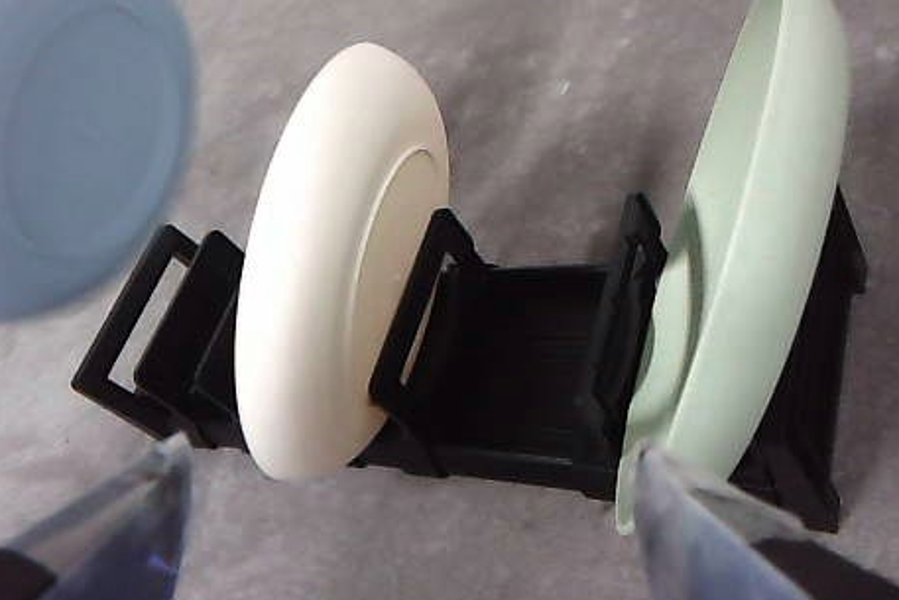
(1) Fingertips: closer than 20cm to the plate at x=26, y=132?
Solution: no
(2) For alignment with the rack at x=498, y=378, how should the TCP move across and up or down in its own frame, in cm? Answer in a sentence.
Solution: You'd move 4.3cm to the right and 13.0cm down.
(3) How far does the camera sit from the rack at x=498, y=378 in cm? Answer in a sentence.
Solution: It's 45.1cm away.
